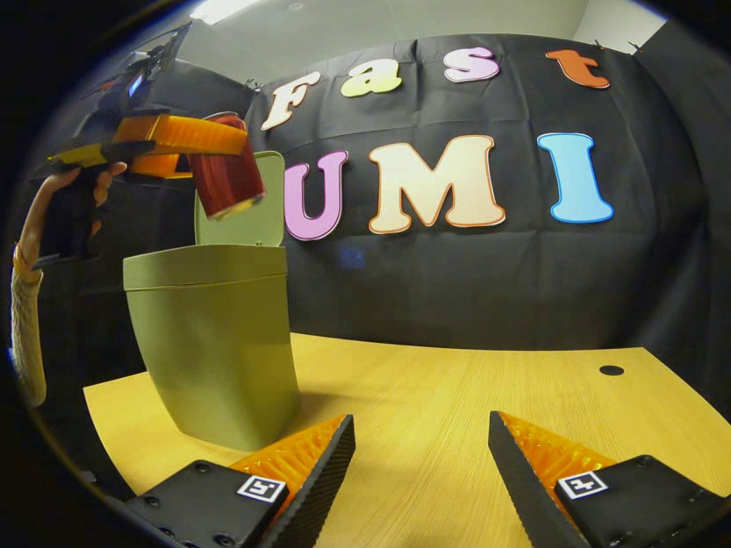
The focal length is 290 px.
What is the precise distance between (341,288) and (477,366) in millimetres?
473

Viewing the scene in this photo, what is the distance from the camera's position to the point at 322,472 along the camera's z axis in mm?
83

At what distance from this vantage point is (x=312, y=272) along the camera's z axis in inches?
35.30

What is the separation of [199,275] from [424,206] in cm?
59.8

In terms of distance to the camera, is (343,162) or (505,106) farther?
(343,162)

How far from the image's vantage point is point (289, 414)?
36.2cm

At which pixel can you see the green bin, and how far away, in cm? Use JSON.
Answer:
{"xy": [216, 338], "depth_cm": 26.1}

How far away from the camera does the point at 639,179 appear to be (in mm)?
406

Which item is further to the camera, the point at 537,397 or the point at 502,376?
the point at 502,376

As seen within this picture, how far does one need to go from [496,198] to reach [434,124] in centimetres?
33.3

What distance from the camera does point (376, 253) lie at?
2.564 ft

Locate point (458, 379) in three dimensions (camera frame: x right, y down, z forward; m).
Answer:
(0.171, 0.229, 0.473)

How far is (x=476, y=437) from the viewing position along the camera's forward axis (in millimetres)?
278

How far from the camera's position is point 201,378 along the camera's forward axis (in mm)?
259

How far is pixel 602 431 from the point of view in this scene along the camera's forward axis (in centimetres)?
20.2

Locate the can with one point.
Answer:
(225,171)

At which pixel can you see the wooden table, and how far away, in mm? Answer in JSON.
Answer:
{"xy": [457, 381], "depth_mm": 462}

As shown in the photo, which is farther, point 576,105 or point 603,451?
point 576,105

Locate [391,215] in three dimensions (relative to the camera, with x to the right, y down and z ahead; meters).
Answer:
(0.069, -0.185, 0.756)

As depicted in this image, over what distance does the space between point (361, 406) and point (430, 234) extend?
1.646 ft
